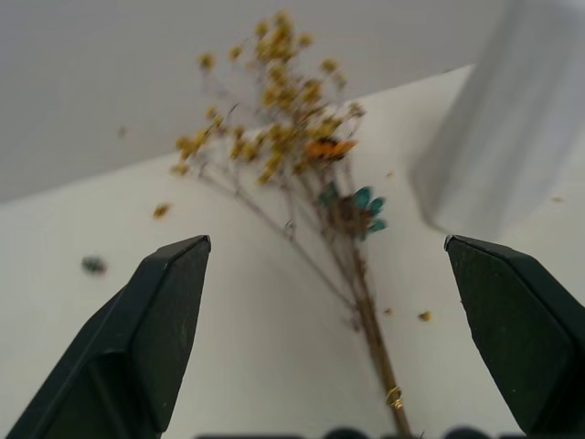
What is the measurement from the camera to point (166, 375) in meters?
0.071

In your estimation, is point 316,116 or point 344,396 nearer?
point 344,396

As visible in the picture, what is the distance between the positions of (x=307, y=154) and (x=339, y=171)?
0.104ft

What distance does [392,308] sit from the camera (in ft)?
0.750

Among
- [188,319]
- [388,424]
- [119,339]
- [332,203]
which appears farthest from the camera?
[332,203]

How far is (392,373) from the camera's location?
207 millimetres

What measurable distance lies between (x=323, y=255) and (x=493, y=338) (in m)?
0.175

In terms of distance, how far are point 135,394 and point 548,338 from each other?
0.075m

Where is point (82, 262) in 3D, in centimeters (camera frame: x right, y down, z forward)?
(-16.0, 3.1, 27.1)

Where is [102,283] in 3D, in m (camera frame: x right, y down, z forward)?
(-0.138, 0.046, 0.259)

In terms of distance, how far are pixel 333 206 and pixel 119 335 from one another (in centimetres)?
22.5

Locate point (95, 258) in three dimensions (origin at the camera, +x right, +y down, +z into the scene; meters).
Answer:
(-0.151, 0.028, 0.272)

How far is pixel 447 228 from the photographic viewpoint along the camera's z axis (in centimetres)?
24.4

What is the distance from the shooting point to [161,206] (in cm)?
29.7

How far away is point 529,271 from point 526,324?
0.44 inches

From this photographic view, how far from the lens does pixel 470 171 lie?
0.202 metres

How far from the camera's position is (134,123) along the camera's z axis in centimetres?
34.1

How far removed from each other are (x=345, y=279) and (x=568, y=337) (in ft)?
0.601

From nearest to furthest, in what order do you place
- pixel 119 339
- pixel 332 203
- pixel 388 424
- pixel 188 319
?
pixel 119 339 < pixel 188 319 < pixel 388 424 < pixel 332 203

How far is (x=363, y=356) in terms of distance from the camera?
0.214 m

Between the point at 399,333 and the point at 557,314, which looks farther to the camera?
the point at 399,333

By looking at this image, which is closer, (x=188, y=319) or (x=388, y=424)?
(x=188, y=319)

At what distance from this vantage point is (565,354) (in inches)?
2.42
